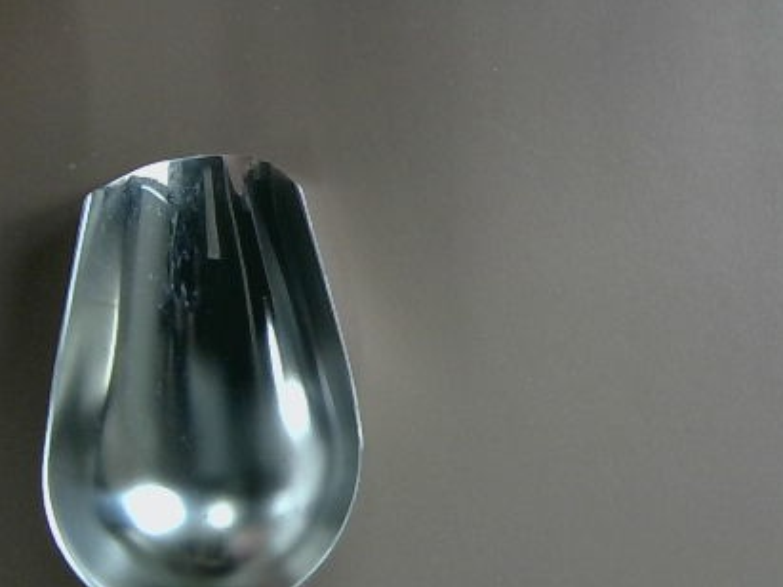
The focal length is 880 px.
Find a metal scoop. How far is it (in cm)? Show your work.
Location: (200, 469)
Endpoints: (50, 398), (358, 435)
Apparent size = sqrt((358 - 50)**2 + (435 - 398)**2) = 310 px
Real size ~ 9.9 cm
Depth = focal length * real size / apparent size = 880 * 9.9 / 310 = 28.1 cm
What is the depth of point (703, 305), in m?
0.329
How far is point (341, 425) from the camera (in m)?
0.296
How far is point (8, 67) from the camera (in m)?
0.300
